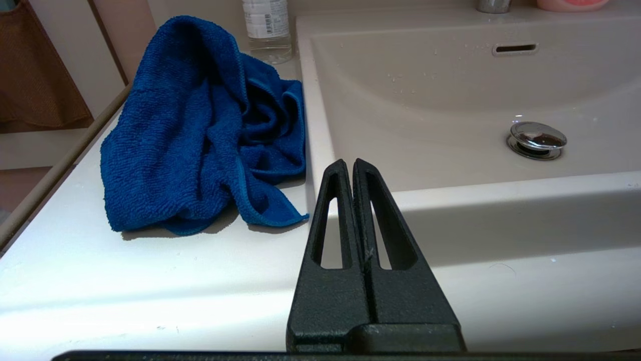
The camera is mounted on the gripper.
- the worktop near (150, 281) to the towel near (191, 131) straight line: 11.2 cm.
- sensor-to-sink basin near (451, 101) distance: 48.4 cm.
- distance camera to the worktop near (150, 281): 20.3 cm.
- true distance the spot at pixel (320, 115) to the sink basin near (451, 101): 30.4 cm.
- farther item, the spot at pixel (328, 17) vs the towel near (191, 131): The spot at pixel (328, 17).
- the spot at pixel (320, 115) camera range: 26.0 cm.
